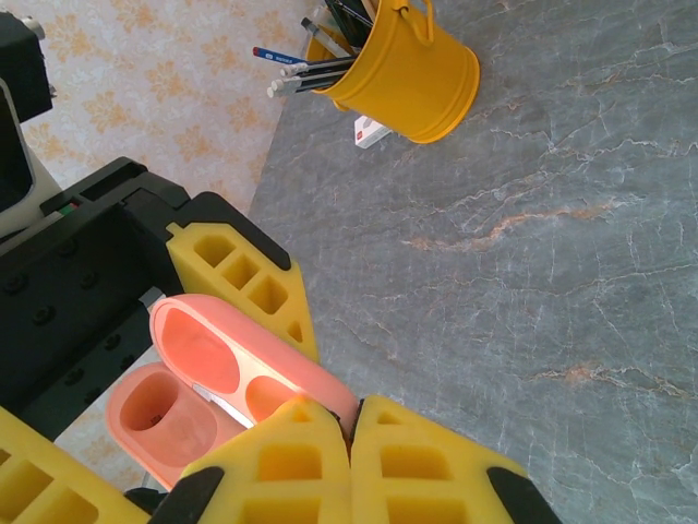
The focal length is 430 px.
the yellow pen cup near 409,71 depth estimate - 12.5 inches
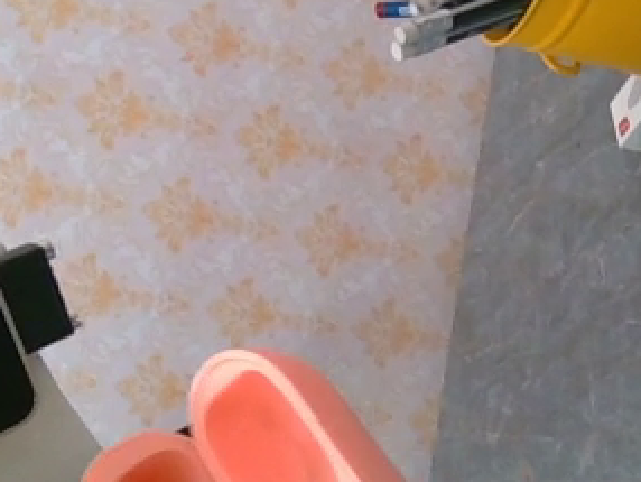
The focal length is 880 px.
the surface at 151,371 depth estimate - 28.4 inches
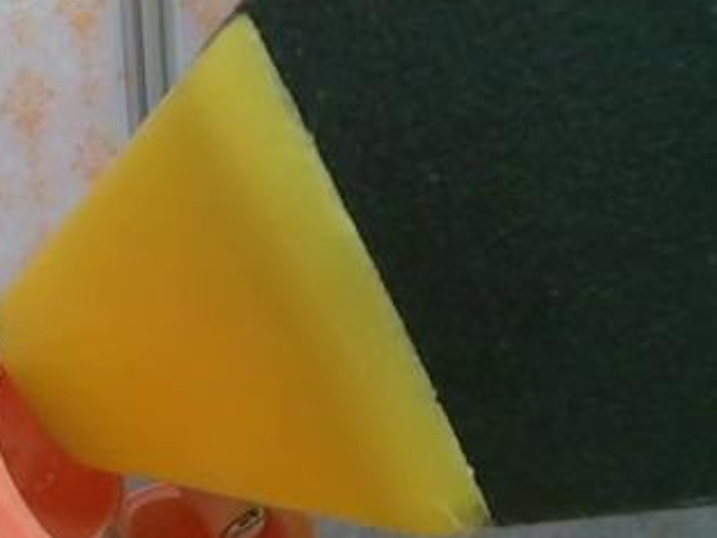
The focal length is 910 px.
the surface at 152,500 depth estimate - 3.3 inches
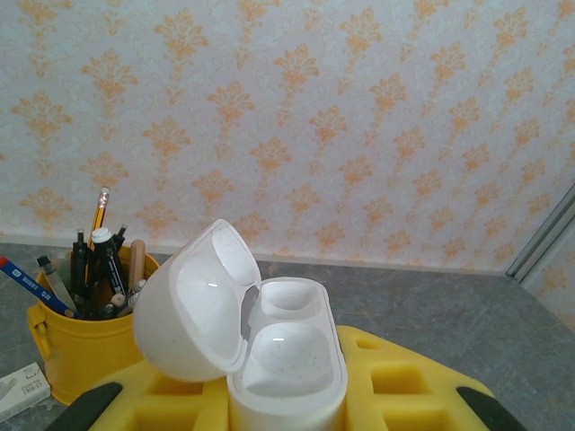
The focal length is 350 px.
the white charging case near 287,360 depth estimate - 2.7 inches
